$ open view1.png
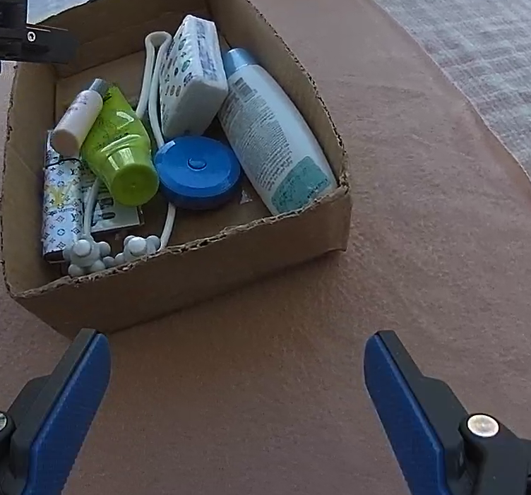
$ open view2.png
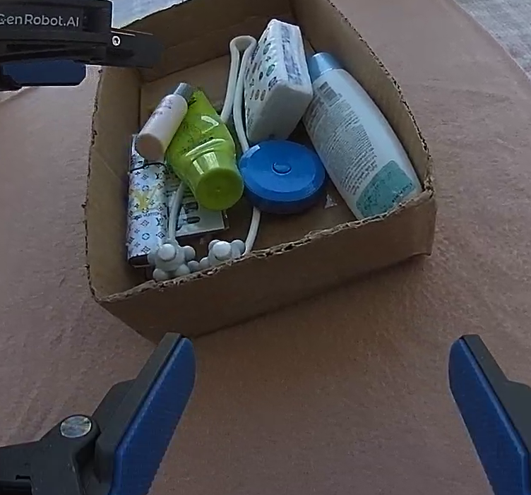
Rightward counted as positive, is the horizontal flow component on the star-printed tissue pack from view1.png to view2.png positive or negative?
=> positive
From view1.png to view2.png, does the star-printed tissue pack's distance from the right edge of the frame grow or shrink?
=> shrink
